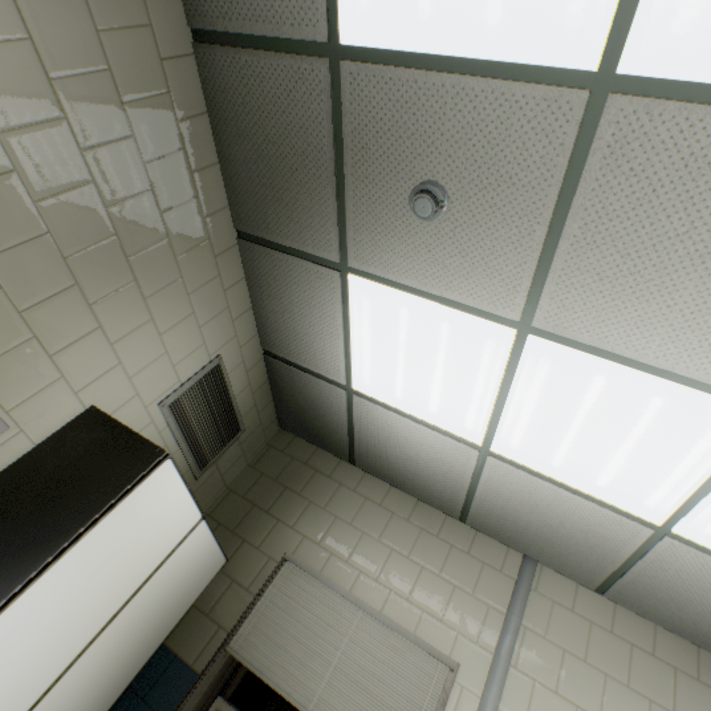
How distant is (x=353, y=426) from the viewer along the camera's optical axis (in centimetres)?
333

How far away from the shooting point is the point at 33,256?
1776mm

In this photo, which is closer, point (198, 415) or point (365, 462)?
point (198, 415)

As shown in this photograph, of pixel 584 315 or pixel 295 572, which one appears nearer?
pixel 584 315

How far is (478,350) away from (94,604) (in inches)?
82.6

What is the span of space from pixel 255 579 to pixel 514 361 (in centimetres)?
238

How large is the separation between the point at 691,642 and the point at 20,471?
397 centimetres

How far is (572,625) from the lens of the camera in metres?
2.82

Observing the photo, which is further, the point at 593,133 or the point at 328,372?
the point at 328,372

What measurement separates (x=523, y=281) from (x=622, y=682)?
2.62 m

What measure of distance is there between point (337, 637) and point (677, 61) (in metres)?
3.27

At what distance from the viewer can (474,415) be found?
2.49 meters

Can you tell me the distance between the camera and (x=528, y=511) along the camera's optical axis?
277 centimetres

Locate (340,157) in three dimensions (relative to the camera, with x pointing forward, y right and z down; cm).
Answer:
(193, -6, -92)

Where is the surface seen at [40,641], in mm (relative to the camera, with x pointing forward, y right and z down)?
(1772, -1225, 1114)

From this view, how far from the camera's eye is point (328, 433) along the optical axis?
359 cm

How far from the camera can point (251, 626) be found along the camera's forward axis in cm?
284

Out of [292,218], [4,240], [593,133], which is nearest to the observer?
[593,133]

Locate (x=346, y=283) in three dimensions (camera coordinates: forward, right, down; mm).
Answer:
(2410, -41, -416)

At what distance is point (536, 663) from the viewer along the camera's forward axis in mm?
2680

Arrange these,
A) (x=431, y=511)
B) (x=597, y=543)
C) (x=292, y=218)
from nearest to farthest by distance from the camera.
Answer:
1. (x=292, y=218)
2. (x=597, y=543)
3. (x=431, y=511)

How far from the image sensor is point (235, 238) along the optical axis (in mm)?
2669

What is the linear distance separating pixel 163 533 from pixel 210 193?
180cm
